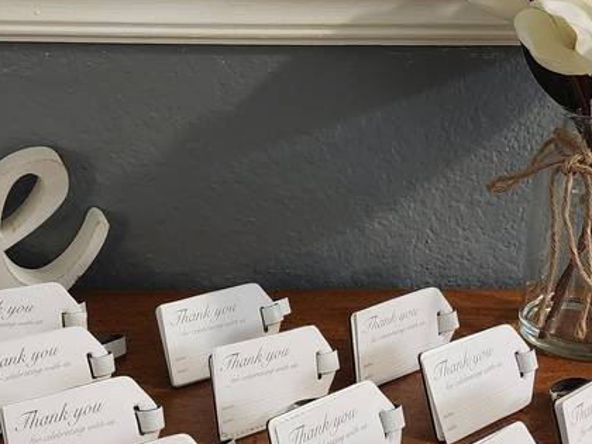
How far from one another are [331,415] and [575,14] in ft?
1.15

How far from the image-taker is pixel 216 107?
979 millimetres

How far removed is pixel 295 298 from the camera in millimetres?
1012

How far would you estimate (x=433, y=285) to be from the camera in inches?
42.0

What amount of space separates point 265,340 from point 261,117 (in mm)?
292

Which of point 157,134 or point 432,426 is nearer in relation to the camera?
point 432,426

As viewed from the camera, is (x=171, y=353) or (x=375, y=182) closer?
(x=171, y=353)

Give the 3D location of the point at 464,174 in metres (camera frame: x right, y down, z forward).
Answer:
(0.17, -0.05, 1.02)

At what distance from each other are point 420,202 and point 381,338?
9.2 inches

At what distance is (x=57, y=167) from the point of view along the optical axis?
931 millimetres

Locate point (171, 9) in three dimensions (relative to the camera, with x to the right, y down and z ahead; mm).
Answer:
(-119, -203, 936)

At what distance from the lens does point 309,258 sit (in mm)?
1040

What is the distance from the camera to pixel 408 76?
3.23ft

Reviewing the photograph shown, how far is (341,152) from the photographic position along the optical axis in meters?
1.01

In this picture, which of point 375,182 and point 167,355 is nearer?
point 167,355

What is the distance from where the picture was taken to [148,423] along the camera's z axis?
69 centimetres

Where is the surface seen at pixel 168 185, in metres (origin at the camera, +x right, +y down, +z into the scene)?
(-0.13, -0.04, 1.00)

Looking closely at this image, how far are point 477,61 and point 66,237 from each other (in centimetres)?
45

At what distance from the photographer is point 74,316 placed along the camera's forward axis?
84 centimetres

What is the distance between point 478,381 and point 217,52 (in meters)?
0.41

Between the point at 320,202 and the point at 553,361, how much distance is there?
0.92ft
